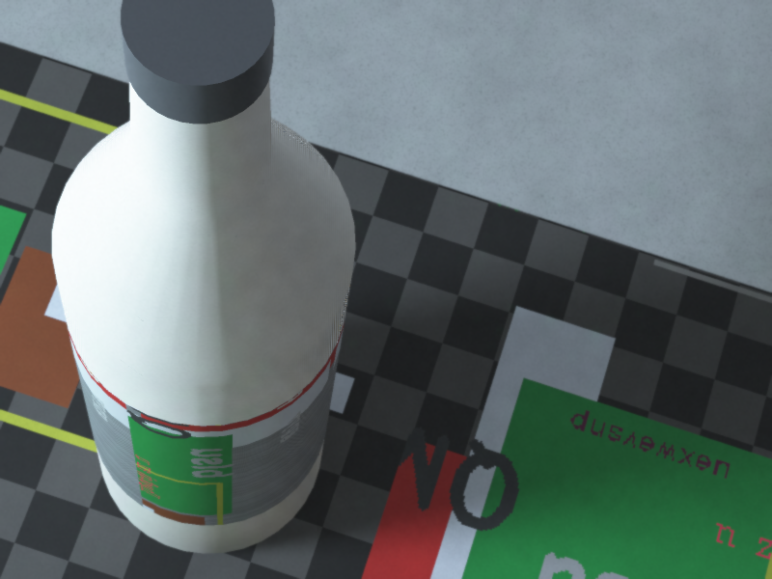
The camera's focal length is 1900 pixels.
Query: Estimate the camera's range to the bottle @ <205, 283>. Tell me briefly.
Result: 17 inches from the camera.
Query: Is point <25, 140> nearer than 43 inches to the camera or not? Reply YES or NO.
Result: YES
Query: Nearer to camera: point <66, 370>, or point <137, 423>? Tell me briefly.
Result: Should be point <137, 423>.
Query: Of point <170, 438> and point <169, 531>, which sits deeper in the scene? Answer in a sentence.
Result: Point <169, 531> sits farther back.
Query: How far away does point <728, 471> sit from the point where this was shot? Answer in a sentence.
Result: I'd say 26 inches.
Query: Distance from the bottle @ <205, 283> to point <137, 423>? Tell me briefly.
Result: ~3 inches
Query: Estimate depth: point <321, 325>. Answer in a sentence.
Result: Point <321, 325> sits about 18 inches away.
